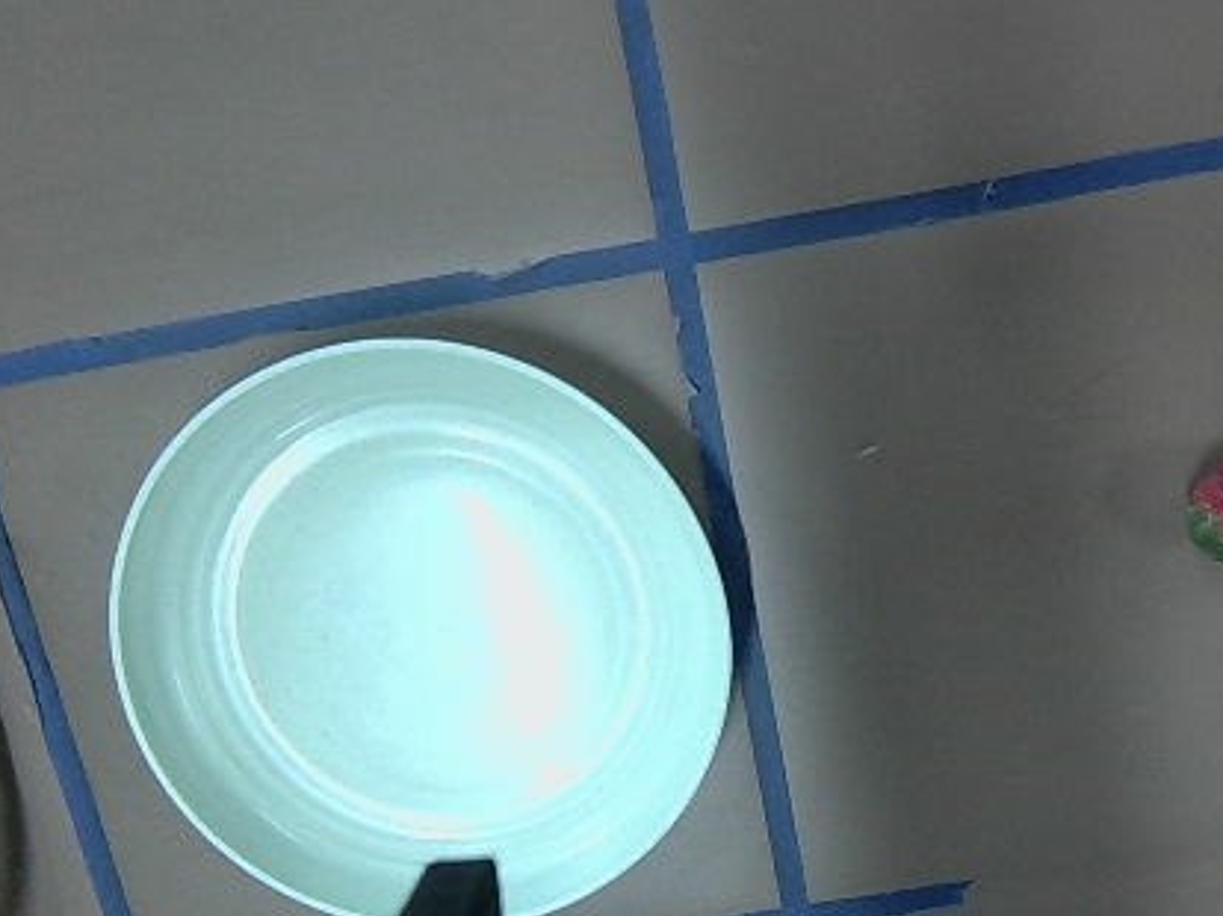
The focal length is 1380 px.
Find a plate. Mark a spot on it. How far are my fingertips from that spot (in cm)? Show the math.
Where the fingertips would meet: at (915, 890), depth ≈ 15.9 cm
Plate: at (420, 627), depth ≈ 45.9 cm
Ahead = object depth - fingertip depth = 45.9 - 15.9 = 30.0 cm
Right of the fingertips ≈ -14.2 cm
Down from the fingertips ≈ -1.4 cm
Straight-line distance = √(ahead² + right² + down²) = √(30.0² + (-14.2)² + (-1.4)²) = 33.2 cm
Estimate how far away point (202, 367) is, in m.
0.44
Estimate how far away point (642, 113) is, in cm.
42.3
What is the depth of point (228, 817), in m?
0.46
